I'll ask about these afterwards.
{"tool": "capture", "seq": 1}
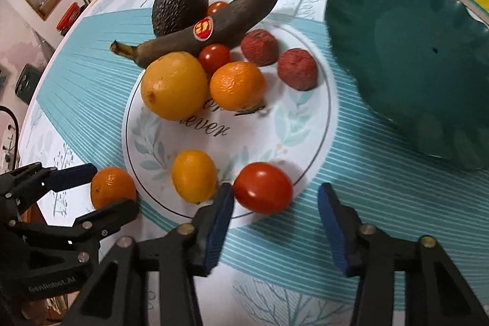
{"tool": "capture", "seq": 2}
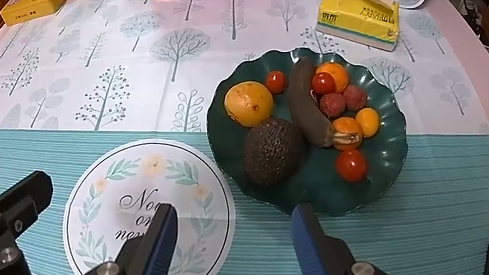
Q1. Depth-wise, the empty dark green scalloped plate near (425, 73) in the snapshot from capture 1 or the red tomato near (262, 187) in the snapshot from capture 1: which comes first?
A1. the red tomato

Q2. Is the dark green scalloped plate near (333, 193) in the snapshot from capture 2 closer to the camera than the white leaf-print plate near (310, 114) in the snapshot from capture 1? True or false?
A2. false

